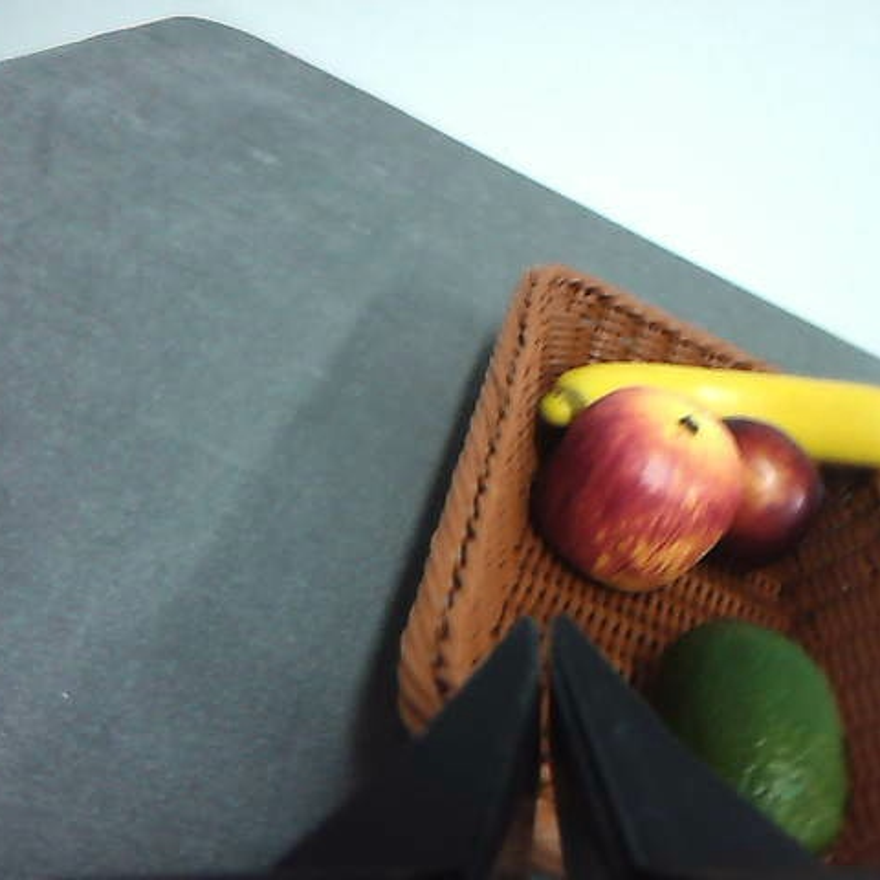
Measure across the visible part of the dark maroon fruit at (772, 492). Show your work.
True span ≈ 5.2 cm
Opposite edges: (770, 553), (776, 427)
Apparent span = sqrt((776 - 770)^2 + (553 - 427)^2) = 126 px
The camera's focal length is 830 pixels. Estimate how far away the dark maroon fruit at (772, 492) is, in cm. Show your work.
Distance = focal length * true span / apparent span = 830 * 5.2 / 126 = 34.3 cm
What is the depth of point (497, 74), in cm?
63.3
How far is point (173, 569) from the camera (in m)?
0.247
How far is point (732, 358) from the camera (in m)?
0.424
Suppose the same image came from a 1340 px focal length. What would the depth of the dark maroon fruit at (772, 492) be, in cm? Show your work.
Distance = focal length * true span / apparent span = 1340 * 5.2 / 126 = 55.3 cm
